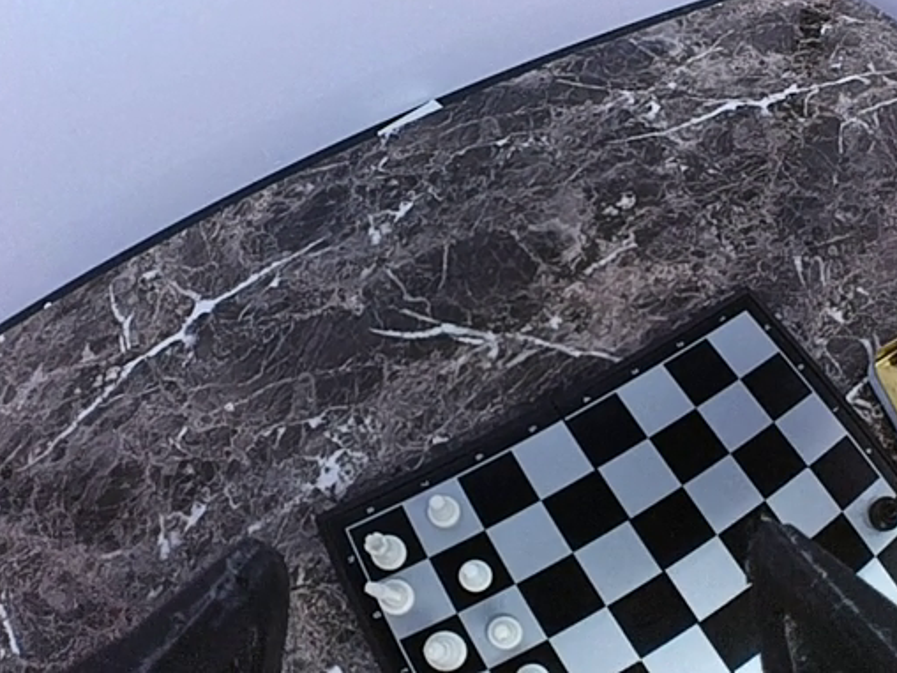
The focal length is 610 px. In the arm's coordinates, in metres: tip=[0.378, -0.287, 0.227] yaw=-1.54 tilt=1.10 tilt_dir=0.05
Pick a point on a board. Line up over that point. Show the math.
Board: at (613, 504)
Going straight down, the gripper lands at: (538, 632)
Gap right in the picture ≈ 0.039 m
Gap up in the picture ≈ 0.063 m
Picture right, in the arm's axes = (cos(yaw), sin(yaw)) = (cos(-1.54), sin(-1.54)) = (0.031, -1.000)
Picture up, in the arm's axes = (-sin(yaw), cos(yaw)) = (1.000, 0.031)
Move = gap right · picture right + gap up · picture up = 0.039 · (0.031, -1.000) + 0.063 · (1.000, 0.031) = (0.064, -0.037) m
Goal = tip + move = (0.378, -0.287) + (0.064, -0.037) = (0.442, -0.324) m
Distance to move = √(0.064² + (-0.037)²) = 0.074 m
Lined up already (within 0.02 m)? 0.074 ≥ 0.02, so no
